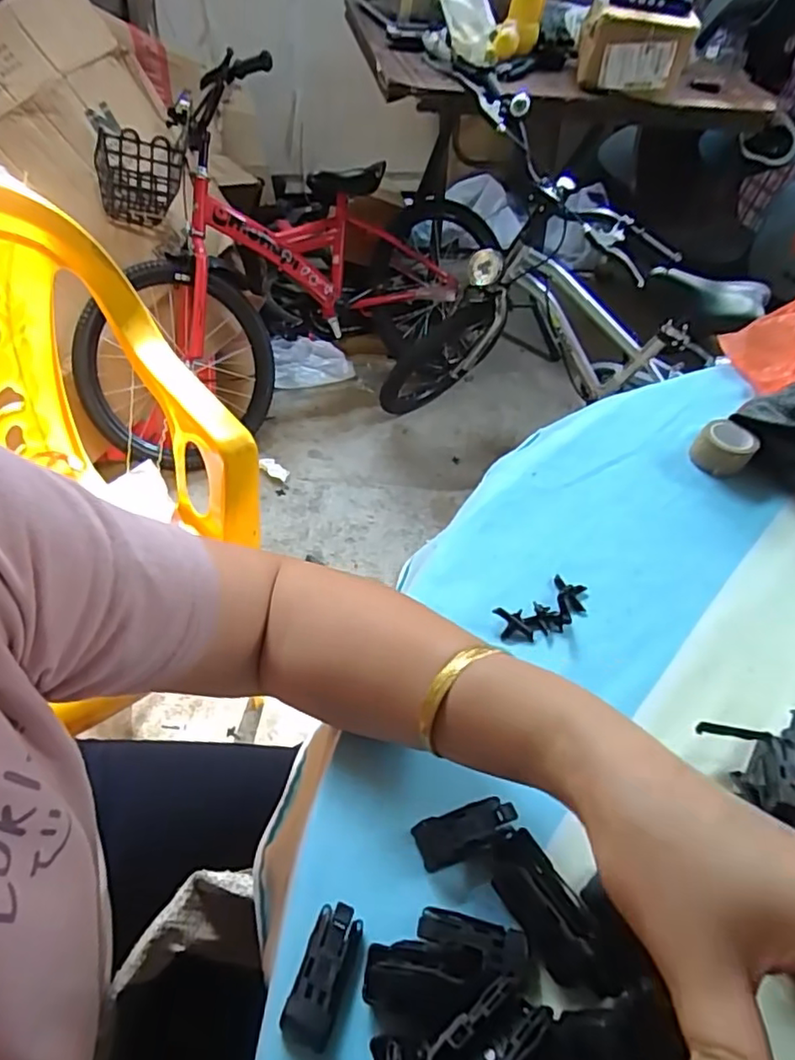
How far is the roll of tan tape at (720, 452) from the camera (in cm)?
44.8
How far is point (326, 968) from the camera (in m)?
0.245
